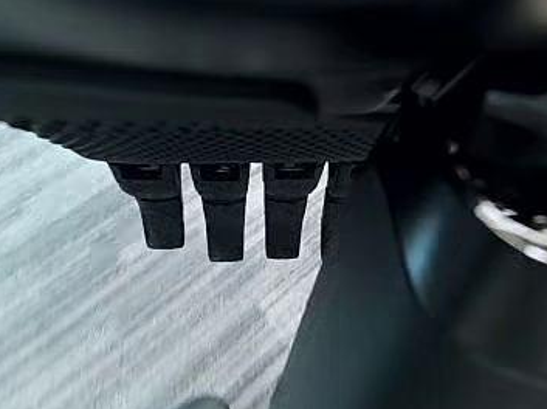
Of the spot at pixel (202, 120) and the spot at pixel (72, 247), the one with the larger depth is the spot at pixel (72, 247).
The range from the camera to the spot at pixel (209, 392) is 21 in.
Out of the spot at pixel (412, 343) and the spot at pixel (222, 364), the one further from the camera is the spot at pixel (222, 364).
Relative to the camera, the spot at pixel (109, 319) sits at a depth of 21 in.
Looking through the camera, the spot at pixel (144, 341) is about 21 in away.
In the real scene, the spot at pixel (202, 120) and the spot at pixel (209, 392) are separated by 21 in, point to point.
